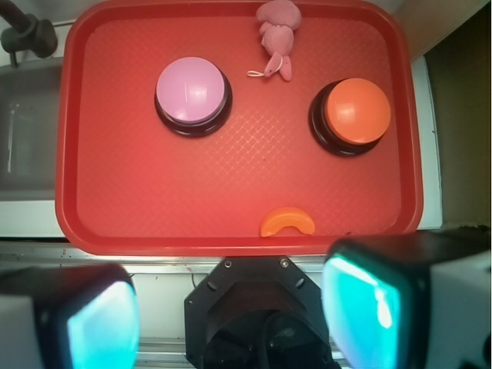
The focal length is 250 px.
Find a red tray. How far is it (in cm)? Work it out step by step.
Pixel: (231, 215)
Edge pixels: (59, 127), (417, 127)
Span in pixels = 417 - 59 = 358 px
Real span ≈ 41.0 cm
Depth = focal length × real span / span in pixels = 250 × 41.0 / 358 = 28.6 cm
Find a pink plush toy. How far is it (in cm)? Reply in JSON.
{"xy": [276, 34], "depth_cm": 26.4}
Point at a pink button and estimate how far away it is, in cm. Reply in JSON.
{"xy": [192, 91], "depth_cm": 25.6}
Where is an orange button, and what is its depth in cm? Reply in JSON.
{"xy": [355, 111], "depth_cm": 25.6}
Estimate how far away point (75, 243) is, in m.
0.268
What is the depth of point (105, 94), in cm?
29.0
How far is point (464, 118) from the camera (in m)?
0.264
